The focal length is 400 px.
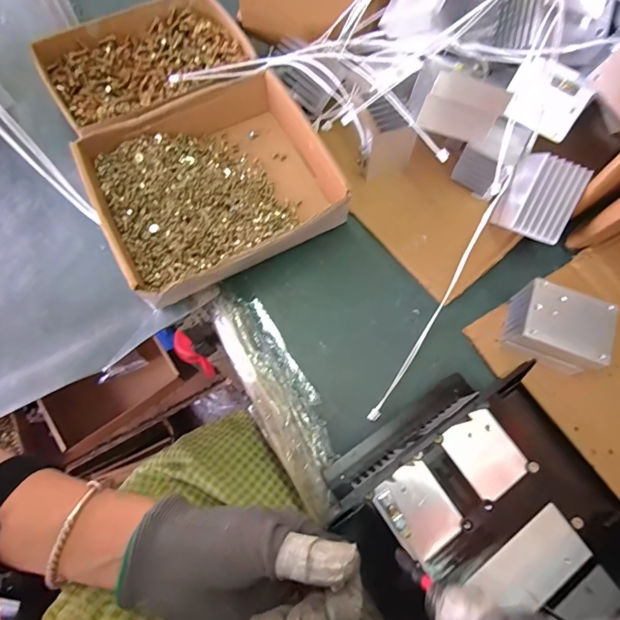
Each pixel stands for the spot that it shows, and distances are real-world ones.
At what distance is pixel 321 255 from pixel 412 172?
140mm

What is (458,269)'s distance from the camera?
0.392 meters

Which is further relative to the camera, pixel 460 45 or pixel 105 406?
pixel 105 406

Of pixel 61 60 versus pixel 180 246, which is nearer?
pixel 180 246

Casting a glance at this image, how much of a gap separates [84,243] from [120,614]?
316mm

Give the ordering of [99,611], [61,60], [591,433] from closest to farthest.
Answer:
[99,611], [591,433], [61,60]

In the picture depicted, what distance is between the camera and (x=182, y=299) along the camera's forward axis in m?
0.392

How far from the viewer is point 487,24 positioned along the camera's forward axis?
37.3 centimetres

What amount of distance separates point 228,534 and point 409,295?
265 mm

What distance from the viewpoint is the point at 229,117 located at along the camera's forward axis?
0.440 metres

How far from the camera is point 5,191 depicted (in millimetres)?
437

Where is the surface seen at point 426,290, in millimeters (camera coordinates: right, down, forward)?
(117, -20, 398)

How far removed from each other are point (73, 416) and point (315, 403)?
587mm

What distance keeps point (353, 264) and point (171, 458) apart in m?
0.309

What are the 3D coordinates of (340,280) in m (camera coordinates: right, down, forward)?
(0.031, -0.030, 0.408)

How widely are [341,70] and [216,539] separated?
17.23 inches

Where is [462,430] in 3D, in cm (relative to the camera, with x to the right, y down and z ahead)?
(11.5, 9.0, 30.0)

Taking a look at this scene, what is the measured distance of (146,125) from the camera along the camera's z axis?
41.0 centimetres

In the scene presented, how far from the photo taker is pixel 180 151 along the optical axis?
41.9cm

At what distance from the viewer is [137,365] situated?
2.535ft

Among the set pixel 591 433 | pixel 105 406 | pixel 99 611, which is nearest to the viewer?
pixel 99 611

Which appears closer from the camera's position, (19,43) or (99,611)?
(99,611)

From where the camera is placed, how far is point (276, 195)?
0.426 m
